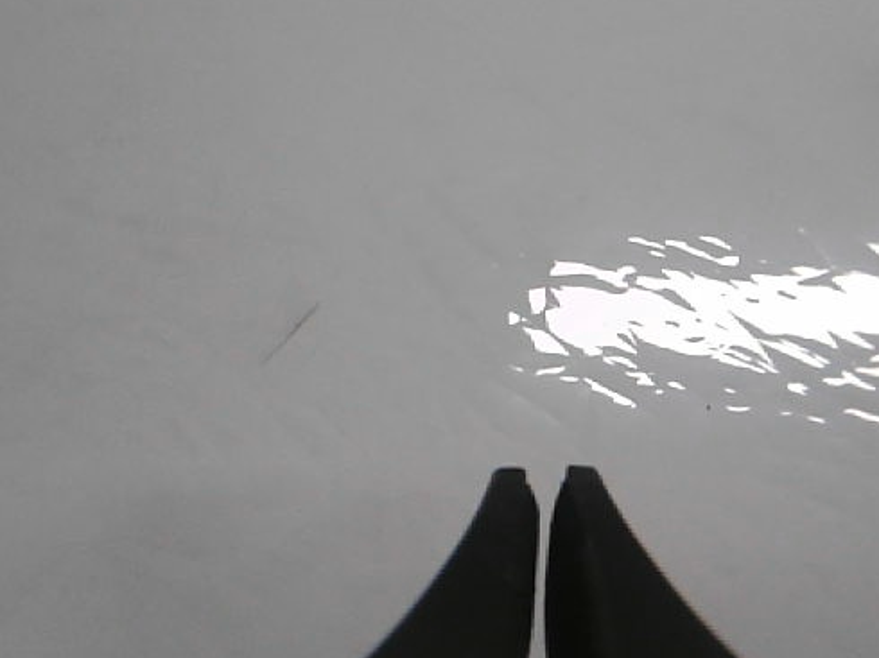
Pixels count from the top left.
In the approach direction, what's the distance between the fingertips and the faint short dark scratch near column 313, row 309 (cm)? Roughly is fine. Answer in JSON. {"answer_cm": 9}
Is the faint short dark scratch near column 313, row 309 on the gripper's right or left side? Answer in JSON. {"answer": "left"}
